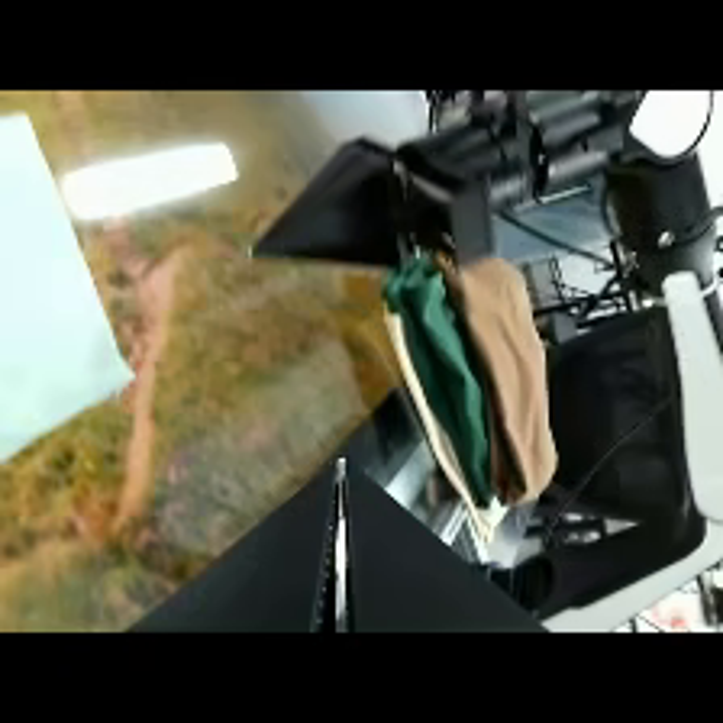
Prompt: In this picture, how far from the camera is the spot at pixel (82,511)? [inches] Number only.
Response: 19.8

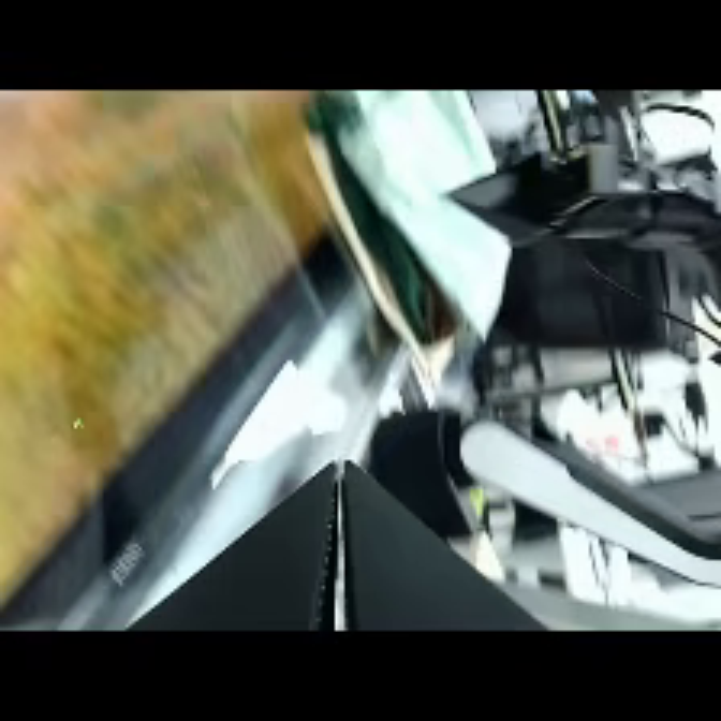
Prompt: In this picture, how far from the camera is the spot at pixel (326,442)? [inches] Number only.
Response: 27.1

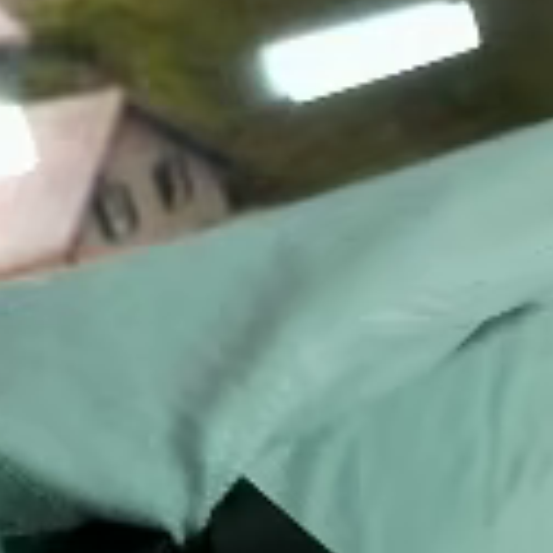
Prompt: In this picture, how far from the camera is the spot at pixel (427,19)? [inches] Number only.
Response: 18.3

